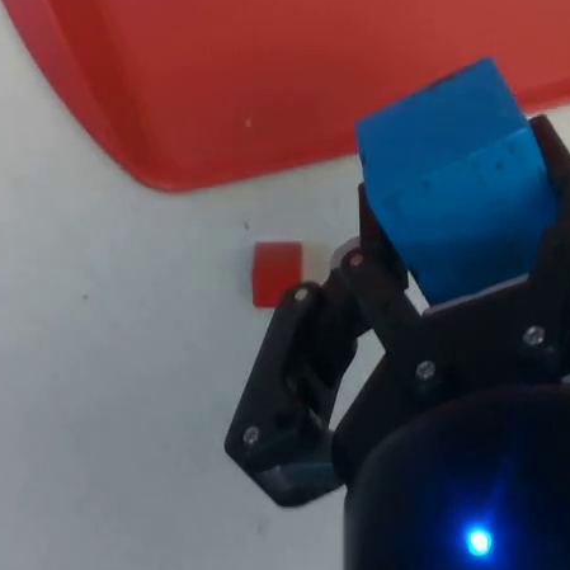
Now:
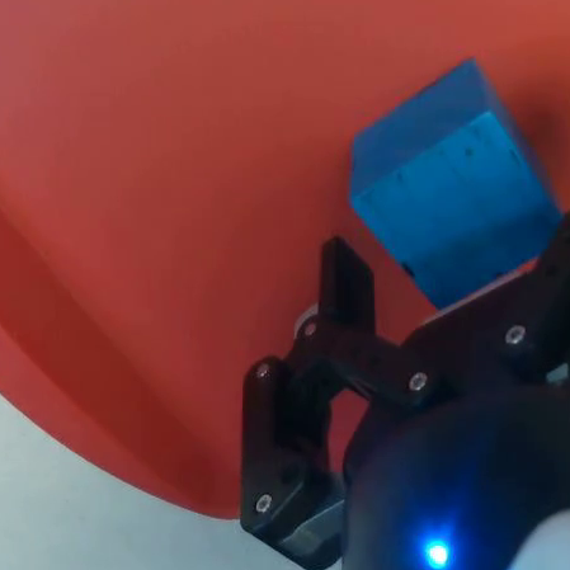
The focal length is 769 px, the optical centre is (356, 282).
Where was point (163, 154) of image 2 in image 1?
out of view
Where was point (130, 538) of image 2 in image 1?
[55, 216]
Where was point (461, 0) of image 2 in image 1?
out of view
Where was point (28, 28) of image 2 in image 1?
out of view
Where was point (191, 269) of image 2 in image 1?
out of view
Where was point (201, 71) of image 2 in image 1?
out of view
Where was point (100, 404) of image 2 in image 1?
[75, 35]
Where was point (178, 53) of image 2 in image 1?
out of view
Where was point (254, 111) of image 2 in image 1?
out of view
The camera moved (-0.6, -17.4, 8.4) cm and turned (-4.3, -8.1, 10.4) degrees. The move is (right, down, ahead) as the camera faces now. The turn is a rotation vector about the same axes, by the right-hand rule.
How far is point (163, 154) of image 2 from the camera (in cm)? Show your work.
Match in image 1: out of view, so can't triangulate
Depth by eye ≈ 26.6 cm
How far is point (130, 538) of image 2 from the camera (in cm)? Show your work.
Match in image 1: (55, 216)
Lens distortion: small
Corrected for the turn = (55, 216) rotated by (4.3, 8.1, -10.4) degrees = (161, 206)
Parallax in y = 206 - 538 = -332 px
Pixels from centre = 206 - 282 = -76 px
Depth = (focal length × move down - pixels from centre × move ahead) / parallax = (769 × (-17.4) - (-76) × 8.4) / (-332) = (-13380.6 - (-638.4)) / (-332) = -12742.2 / (-332) = 38.4 cm
